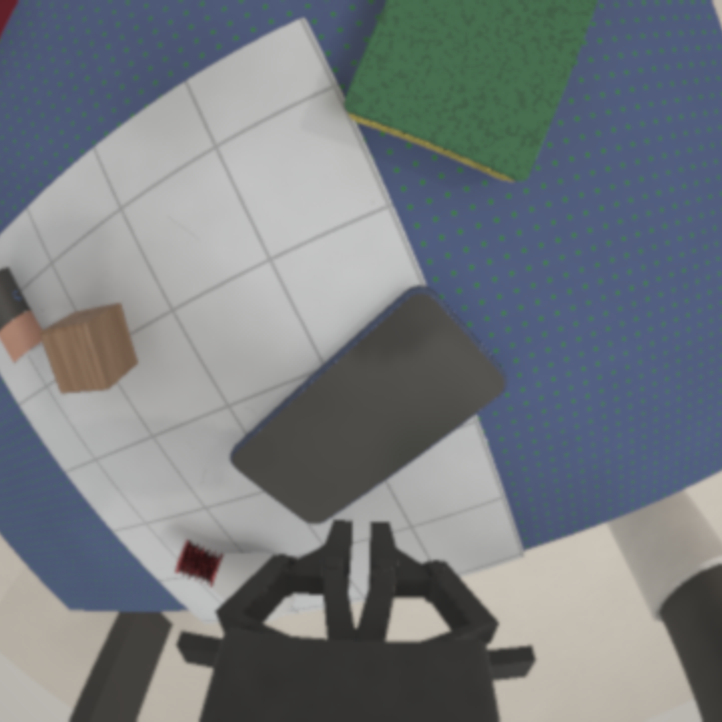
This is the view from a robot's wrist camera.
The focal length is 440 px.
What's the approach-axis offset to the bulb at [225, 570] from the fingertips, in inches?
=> 2.3 in
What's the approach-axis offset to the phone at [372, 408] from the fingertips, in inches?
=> 3.0 in
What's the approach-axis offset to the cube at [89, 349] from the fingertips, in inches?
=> 2.0 in
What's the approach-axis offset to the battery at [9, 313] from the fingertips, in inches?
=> 2.5 in
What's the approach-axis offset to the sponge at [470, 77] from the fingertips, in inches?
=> 2.0 in
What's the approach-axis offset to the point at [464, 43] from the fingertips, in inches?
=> 2.0 in
